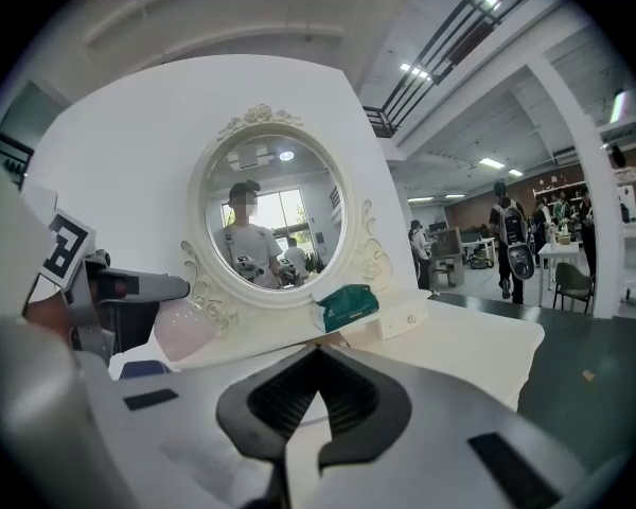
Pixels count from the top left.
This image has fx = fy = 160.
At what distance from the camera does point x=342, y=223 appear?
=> Roughly 20.0 inches.
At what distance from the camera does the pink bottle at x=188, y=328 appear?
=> Roughly 5.7 inches.
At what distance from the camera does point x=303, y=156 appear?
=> Roughly 20.2 inches.
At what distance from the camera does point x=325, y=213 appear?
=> Roughly 20.3 inches.
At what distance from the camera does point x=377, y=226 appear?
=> Roughly 20.0 inches.
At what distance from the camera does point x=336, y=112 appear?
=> Roughly 21.1 inches.
